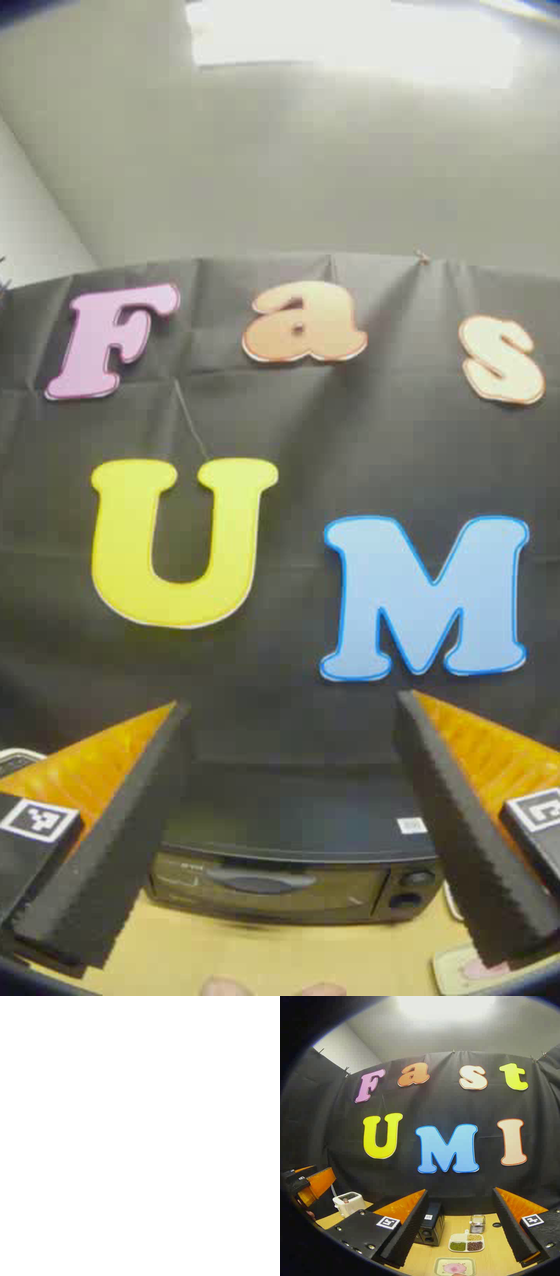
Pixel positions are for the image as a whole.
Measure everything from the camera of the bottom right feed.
**Estimate the depth separation of the surface at (476, 1050) relative to the oven at (432, 1229). I need it in millimetres.**
approx. 335 millimeters

**What's the z-distance of the surface at (400, 1103) from the camera, in millimetres?**
approx. 752 millimeters

**Distance of the surface at (511, 1184) from the lens, in millimetres?**
approx. 489 millimeters

